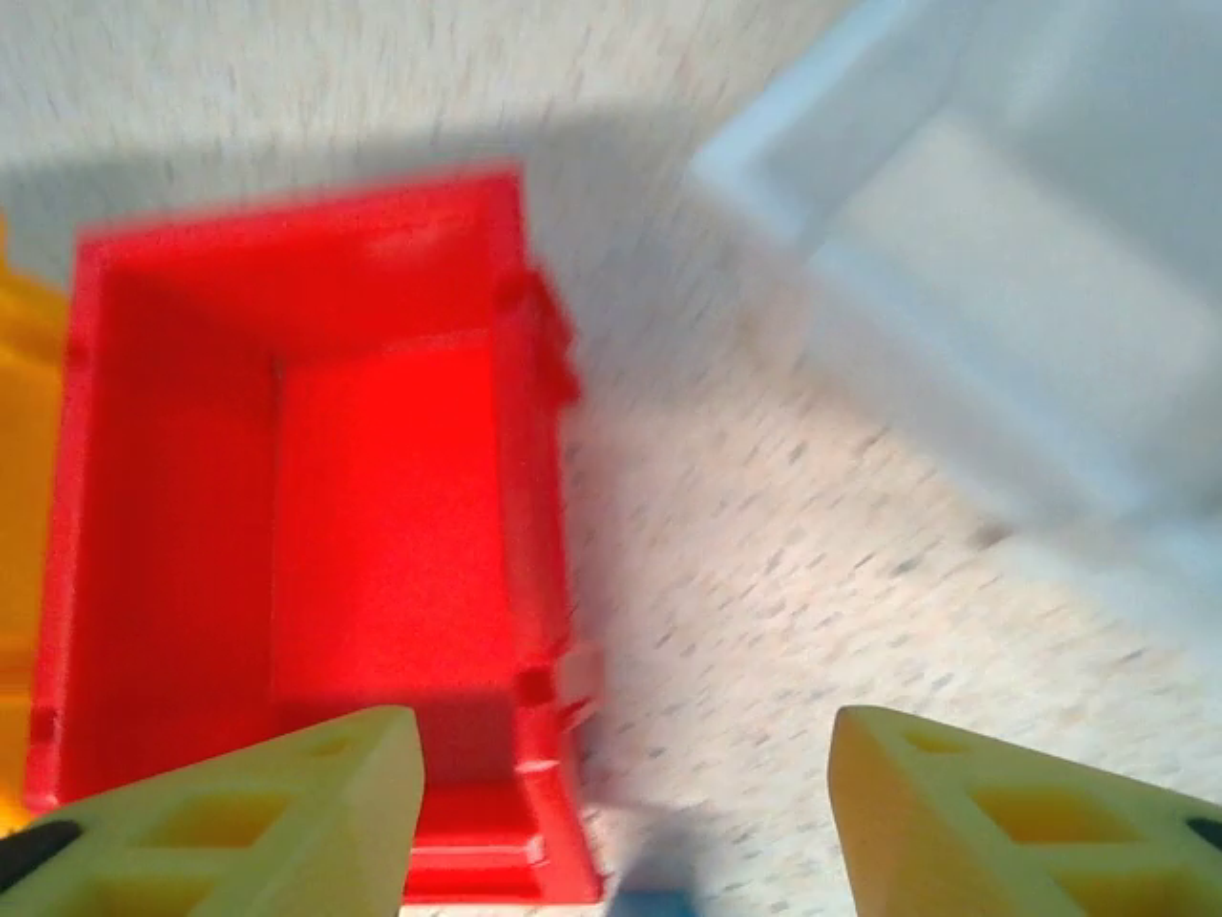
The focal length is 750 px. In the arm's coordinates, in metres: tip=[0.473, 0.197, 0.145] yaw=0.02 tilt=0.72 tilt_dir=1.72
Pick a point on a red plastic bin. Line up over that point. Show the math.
Red plastic bin: at (308, 530)
Going straight down, the gripper lands at: (676, 695)
Offset right in the image ≈ -0.121 m
Offset up in the image ≈ 0.052 m
Image right, in the arm's axes = (cos(yaw), sin(yaw)) = (cos(0.02), sin(0.02)) = (1.000, 0.020)
Image up, in the arm's axes = (-sin(yaw), cos(yaw)) = (-0.020, 1.000)
Move = offset right × image right + offset up × image up = -0.121 × (1.000, 0.020) + 0.052 × (-0.020, 1.000) = (-0.122, 0.050) m
Target = tip + move = (0.473, 0.197) + (-0.122, 0.050) = (0.351, 0.247) m
Length of the move = √((-0.122)² + 0.050²) = 0.132 m
Lined up before moving (within 0.02 m)? 0.132 ≥ 0.02, so no
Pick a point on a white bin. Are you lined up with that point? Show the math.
White bin: at (986, 176)
Going straight down, the gripper lands at: (676, 695)
Offset right in the image ≈ 0.108 m
Offset up in the image ≈ 0.163 m
Image right, in the arm's axes = (cos(yaw), sin(yaw)) = (cos(0.02), sin(0.02)) = (1.000, 0.020)
Image up, in the arm's axes = (-sin(yaw), cos(yaw)) = (-0.020, 1.000)
Move = offset right × image right + offset up × image up = 0.108 × (1.000, 0.020) + 0.163 × (-0.020, 1.000) = (0.105, 0.165) m
Target = tip + move = (0.473, 0.197) + (0.105, 0.165) = (0.578, 0.362) m
Length of the move = √(0.105² + 0.165²) = 0.196 m
Lined up (within 0.02 m)? 0.196 ≥ 0.02, so no
